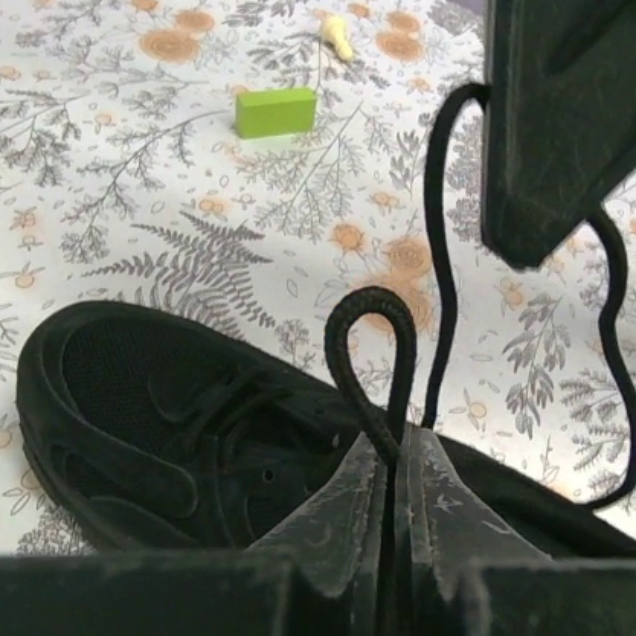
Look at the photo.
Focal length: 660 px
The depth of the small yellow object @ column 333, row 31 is 50.9 cm.
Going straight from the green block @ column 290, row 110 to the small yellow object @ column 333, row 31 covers 12.9 cm.
